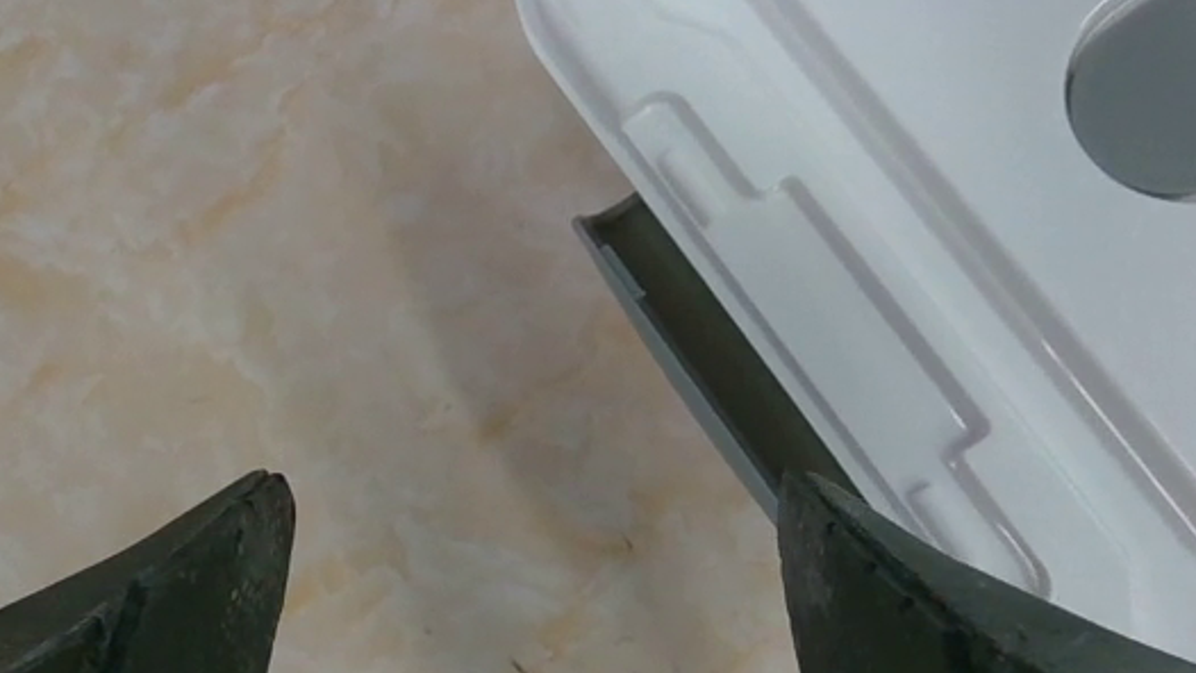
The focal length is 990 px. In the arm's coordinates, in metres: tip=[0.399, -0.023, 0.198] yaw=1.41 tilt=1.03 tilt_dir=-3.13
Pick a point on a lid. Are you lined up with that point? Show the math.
Lid: at (1047, 64)
Spot straight below the gripper: (682, 505)
Error right in the image ≈ 0.081 m
Error up in the image ≈ 0.072 m
Image right, in the arm's axes = (cos(yaw), sin(yaw)) = (cos(1.41), sin(1.41)) = (0.160, 0.987)
Image up, in the arm's axes = (-sin(yaw), cos(yaw)) = (-0.987, 0.160)
Move = error right × image right + error up × image up = 0.081 × (0.160, 0.987) + 0.072 × (-0.987, 0.160) = (-0.058, 0.091) m
Goal = tip + move = (0.399, -0.023) + (-0.058, 0.091) = (0.341, 0.068) m
Distance to move = √((-0.058)² + 0.091²) = 0.108 m
Lined up (within 0.02 m)? 0.108 ≥ 0.02, so no
